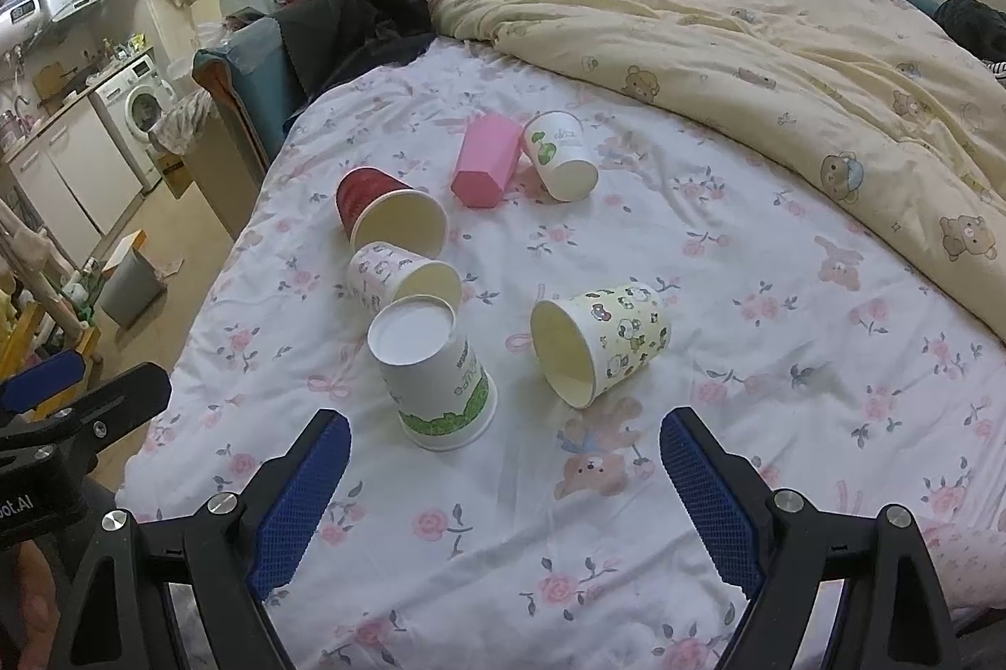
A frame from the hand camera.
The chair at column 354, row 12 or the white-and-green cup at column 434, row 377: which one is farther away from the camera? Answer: The chair is the more distant one.
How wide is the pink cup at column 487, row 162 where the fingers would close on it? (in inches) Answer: About 2.3 in.
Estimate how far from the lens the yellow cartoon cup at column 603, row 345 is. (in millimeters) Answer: It's roughly 236 mm from the lens.
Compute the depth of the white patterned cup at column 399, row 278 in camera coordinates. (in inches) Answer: It's 11.1 in away.
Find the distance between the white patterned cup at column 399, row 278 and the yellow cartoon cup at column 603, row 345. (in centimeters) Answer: I'd say 13.8 cm.
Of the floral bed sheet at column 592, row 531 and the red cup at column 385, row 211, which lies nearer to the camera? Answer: The floral bed sheet is the nearer one.
